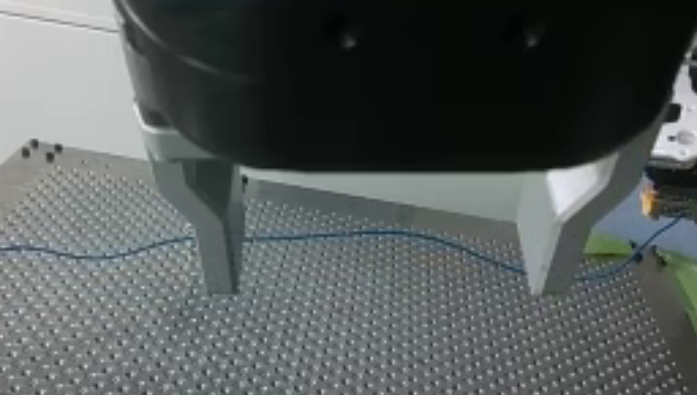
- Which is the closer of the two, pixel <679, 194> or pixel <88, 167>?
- pixel <679, 194>
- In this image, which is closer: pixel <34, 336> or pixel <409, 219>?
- pixel <34, 336>
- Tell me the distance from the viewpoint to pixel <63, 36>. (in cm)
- 147.1 cm
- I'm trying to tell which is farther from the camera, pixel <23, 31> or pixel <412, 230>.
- pixel <23, 31>
